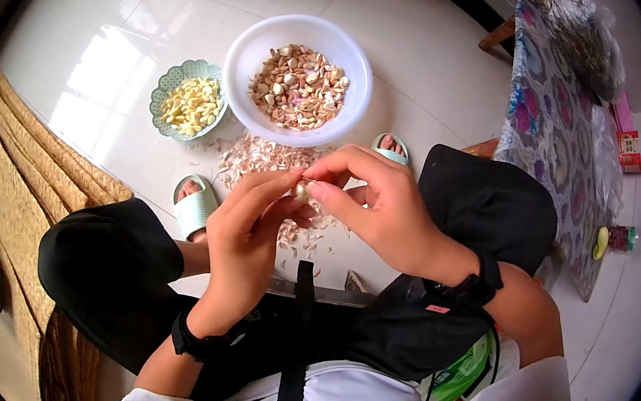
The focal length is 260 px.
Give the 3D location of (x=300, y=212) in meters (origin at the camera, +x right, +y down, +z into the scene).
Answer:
(-0.017, 0.010, 0.206)

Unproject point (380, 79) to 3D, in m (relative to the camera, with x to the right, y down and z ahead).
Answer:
(0.171, -0.331, 0.636)

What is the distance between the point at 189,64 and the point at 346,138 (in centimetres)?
45.0

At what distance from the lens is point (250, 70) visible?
0.561 metres

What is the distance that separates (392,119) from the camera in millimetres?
643

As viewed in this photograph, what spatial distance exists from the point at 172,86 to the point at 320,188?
1.926 feet

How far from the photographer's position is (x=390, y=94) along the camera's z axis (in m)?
0.640

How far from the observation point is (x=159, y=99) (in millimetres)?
514

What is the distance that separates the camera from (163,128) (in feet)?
1.710

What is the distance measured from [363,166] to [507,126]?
0.974 feet

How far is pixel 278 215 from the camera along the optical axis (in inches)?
7.57

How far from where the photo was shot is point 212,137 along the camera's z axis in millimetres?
574

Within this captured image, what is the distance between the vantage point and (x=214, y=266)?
17.4 cm

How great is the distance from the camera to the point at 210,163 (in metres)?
0.582

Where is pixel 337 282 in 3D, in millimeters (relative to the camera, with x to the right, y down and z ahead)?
(48, 215, 649)

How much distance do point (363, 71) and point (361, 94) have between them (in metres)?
0.058
